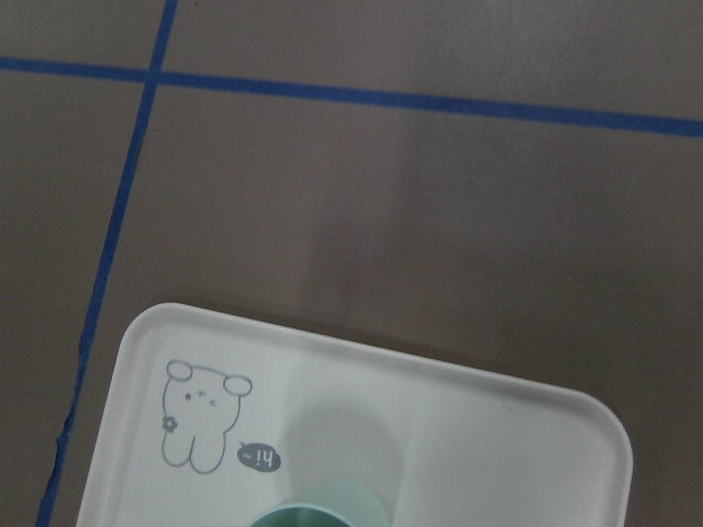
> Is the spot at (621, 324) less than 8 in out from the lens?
Nope
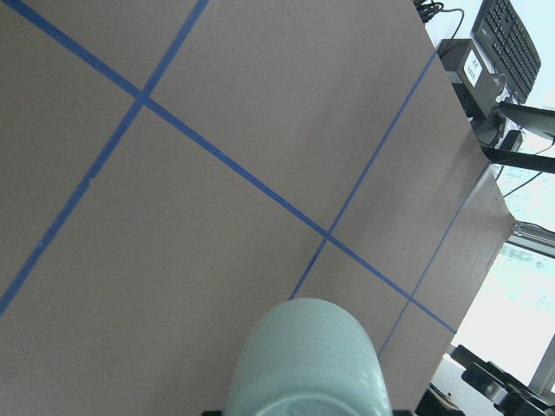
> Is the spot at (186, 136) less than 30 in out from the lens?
Yep
